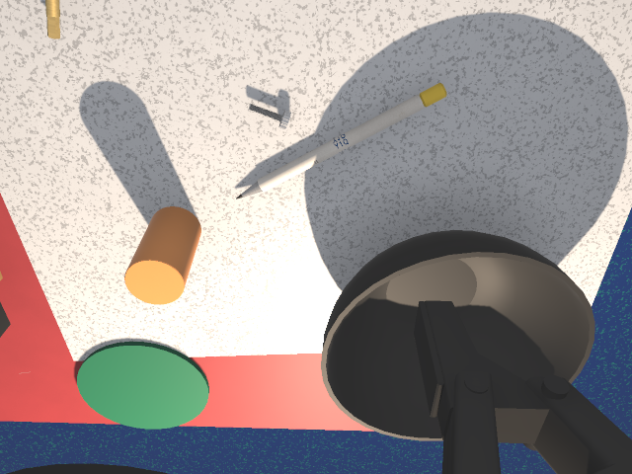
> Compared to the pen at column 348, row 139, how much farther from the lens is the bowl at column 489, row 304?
7.2cm.
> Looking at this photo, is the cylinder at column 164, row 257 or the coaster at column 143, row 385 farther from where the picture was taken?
The coaster.
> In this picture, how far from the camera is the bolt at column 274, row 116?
25.5cm.
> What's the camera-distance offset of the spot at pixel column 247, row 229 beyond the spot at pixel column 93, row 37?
6.5cm.
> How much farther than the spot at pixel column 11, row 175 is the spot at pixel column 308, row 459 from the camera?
176.3cm.
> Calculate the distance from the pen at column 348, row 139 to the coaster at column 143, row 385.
25.4cm.
